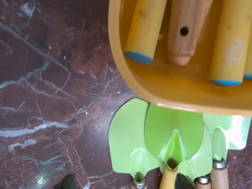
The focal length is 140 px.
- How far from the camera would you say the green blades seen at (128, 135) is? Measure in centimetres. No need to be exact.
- 17 cm
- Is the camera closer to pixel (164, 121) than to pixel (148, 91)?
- No
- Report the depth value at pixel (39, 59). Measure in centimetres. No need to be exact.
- 14 cm
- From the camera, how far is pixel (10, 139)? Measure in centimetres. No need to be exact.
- 16 cm
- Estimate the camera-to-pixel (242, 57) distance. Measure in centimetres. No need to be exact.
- 12 cm
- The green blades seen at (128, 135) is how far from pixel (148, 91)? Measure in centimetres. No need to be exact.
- 9 cm
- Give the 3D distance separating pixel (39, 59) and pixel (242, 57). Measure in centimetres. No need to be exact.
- 19 cm
